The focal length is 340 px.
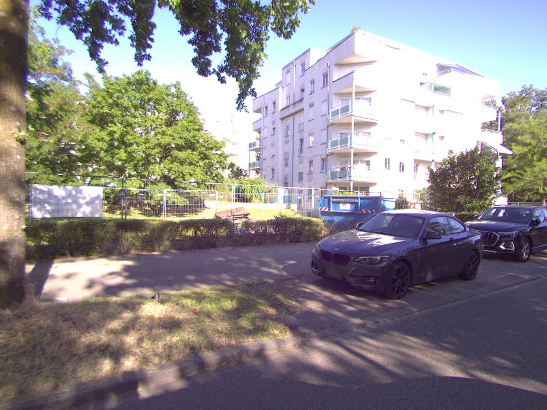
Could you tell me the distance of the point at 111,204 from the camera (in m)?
27.4

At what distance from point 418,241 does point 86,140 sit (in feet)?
76.1

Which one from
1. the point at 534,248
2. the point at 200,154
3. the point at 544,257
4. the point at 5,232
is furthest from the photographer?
the point at 200,154

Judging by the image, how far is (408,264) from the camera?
5.79 meters

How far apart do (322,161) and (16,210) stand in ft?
107

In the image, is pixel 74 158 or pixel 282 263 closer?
pixel 282 263

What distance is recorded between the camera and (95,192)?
20.0 m

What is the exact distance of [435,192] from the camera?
2393cm

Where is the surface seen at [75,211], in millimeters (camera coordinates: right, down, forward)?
(-11368, 362, 19478)

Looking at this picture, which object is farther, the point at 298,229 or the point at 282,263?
the point at 298,229

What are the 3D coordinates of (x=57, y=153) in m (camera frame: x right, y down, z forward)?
(-14.39, -3.27, 22.65)

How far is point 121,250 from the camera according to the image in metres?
9.01

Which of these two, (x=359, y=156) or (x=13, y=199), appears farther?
(x=359, y=156)

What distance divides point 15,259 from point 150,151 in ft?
81.6

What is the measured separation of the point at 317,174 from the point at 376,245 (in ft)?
95.6

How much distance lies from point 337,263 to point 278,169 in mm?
36882

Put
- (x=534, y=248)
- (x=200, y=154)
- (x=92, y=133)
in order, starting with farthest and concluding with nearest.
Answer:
(x=200, y=154), (x=92, y=133), (x=534, y=248)

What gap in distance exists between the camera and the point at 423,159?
118ft

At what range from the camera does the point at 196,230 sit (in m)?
10.1

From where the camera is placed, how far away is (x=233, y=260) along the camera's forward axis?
8203 mm

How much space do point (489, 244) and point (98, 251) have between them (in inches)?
428

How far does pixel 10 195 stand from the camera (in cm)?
367

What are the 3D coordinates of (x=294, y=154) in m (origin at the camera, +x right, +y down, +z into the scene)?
(2.52, -5.63, 39.26)
